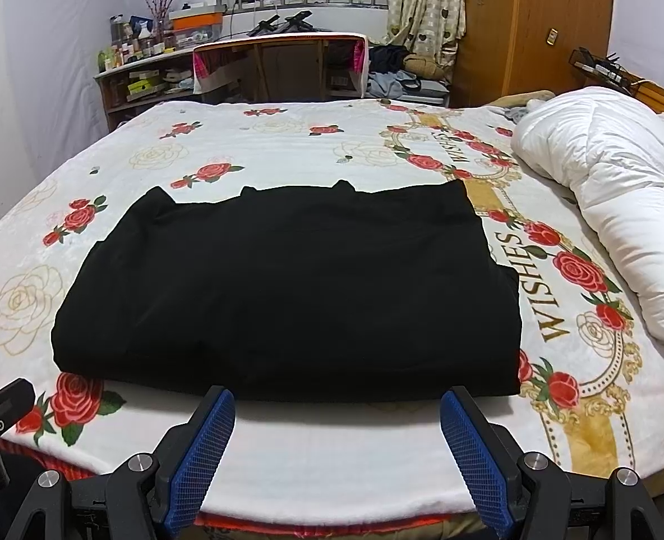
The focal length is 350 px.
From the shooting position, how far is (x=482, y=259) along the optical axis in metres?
0.356

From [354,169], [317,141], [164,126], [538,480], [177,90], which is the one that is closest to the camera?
[538,480]

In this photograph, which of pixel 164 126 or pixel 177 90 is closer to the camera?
pixel 164 126

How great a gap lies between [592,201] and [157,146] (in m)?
1.164

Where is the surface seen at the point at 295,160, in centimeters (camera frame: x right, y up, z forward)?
(-8.8, 26.6, 80.4)

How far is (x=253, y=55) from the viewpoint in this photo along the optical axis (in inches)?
74.97

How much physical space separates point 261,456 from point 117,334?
189 millimetres

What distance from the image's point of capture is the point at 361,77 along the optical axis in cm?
136.8

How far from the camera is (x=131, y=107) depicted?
5.508 ft

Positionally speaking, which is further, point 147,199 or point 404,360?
point 147,199

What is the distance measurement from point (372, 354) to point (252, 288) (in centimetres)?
12.7

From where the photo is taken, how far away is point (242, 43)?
126.2 cm

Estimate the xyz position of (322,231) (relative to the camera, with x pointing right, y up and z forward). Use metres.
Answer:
(-0.011, 0.044, 0.394)

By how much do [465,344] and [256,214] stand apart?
305 mm

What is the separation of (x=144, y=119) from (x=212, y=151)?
21.33 inches

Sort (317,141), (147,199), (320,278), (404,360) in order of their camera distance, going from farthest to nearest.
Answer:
(317,141), (147,199), (320,278), (404,360)

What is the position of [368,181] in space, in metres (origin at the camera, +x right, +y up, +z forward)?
(0.076, 0.189, 0.719)

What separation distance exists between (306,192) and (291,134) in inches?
22.36

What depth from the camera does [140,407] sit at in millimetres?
315

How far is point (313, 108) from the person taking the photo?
4.029 feet

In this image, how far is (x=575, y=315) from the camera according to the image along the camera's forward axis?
1.398 ft

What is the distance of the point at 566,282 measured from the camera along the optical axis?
0.491 m

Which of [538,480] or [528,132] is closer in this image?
[538,480]
